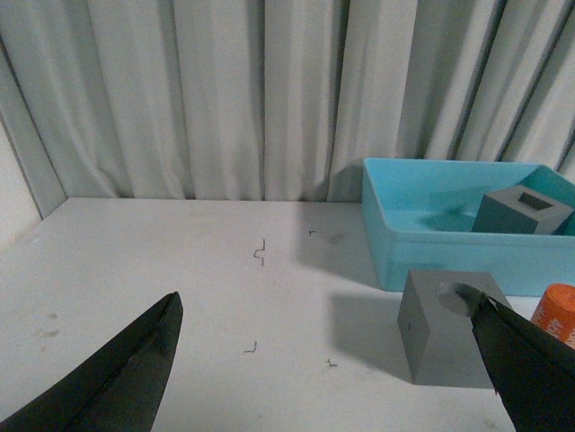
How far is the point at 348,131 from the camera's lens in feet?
1.956

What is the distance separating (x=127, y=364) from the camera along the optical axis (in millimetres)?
72

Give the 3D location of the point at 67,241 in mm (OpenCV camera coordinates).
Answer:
(-355, 32, 575)

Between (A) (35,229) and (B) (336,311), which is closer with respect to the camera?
(B) (336,311)

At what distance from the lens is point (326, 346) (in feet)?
1.334

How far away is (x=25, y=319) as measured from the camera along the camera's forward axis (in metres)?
0.438

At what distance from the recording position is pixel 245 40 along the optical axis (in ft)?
1.743

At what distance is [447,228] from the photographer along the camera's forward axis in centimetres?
61.4

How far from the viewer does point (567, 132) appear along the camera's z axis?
0.597 meters

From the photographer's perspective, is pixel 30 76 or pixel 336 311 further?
pixel 30 76

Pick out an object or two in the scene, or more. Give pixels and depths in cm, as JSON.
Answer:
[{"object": "white table", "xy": [181, 271], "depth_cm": 51.9}]

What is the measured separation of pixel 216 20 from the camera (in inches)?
20.04

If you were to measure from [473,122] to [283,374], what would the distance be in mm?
509

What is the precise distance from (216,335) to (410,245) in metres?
0.254

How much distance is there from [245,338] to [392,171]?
1.253 ft

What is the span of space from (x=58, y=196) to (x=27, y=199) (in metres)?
0.071

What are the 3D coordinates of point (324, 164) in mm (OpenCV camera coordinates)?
(67, -102, 644)

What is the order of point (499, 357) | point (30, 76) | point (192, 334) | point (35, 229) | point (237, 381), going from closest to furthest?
point (499, 357) < point (237, 381) < point (192, 334) < point (30, 76) < point (35, 229)
